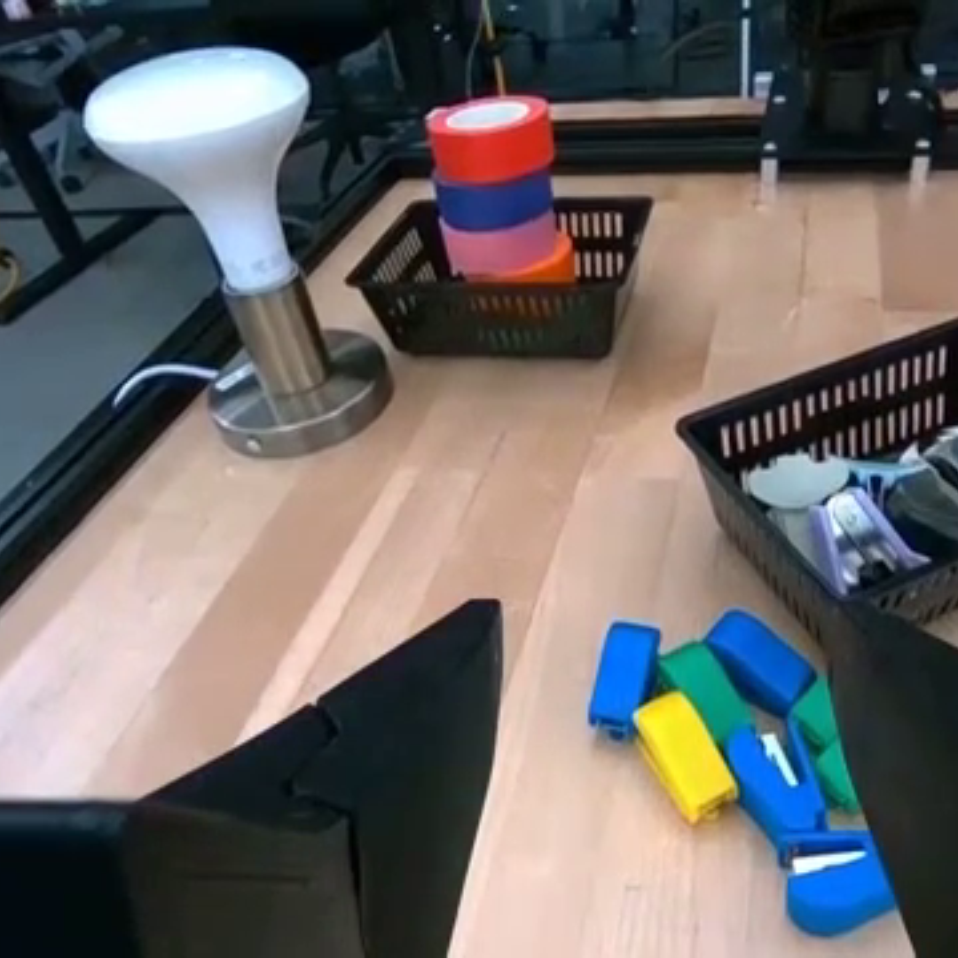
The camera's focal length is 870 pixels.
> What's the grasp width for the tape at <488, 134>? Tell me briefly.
Close to 5.9 centimeters.
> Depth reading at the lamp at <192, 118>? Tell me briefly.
Roughly 35.4 centimeters.
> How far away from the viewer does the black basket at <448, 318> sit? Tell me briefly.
Its depth is about 47.8 centimeters.
